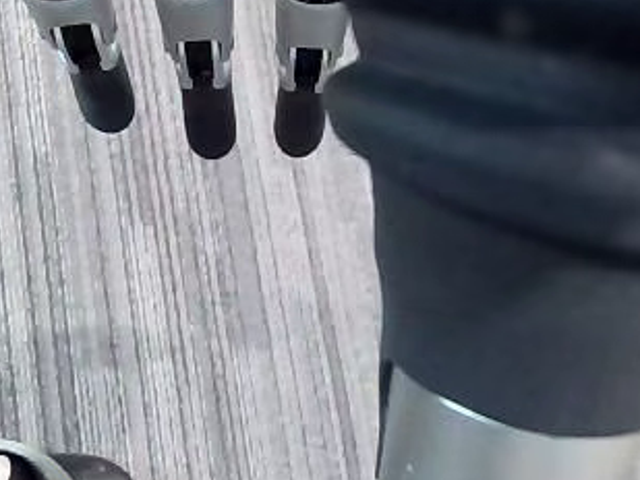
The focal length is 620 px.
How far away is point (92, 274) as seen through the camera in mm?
401

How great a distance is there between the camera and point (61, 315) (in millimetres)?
388

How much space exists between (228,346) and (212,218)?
91 mm

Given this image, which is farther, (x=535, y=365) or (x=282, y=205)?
(x=282, y=205)

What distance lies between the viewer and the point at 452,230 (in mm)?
56

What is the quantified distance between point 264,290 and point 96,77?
11.89 inches

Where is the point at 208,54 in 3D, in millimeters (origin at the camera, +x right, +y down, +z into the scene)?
(-27, -45, 154)

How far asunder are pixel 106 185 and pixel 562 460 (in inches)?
15.60

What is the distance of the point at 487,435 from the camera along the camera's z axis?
0.063 meters

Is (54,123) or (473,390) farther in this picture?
(54,123)

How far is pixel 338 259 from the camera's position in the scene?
0.480 m

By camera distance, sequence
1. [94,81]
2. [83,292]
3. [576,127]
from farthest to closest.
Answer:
[83,292] → [94,81] → [576,127]

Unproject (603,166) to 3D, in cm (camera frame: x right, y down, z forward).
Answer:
(2.2, -0.6, 4.8)

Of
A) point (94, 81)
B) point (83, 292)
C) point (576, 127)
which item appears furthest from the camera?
point (83, 292)

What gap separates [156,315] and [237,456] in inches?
4.25

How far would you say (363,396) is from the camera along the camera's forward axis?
0.465 m

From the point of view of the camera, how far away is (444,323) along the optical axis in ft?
0.199

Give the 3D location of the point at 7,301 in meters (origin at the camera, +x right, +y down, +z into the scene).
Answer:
(-0.188, 0.037, 0.377)

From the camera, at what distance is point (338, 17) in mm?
120

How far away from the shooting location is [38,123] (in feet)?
1.335

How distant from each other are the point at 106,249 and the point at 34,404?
10.3 centimetres

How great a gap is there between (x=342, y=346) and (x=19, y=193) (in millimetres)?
243

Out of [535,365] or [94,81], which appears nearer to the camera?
[535,365]
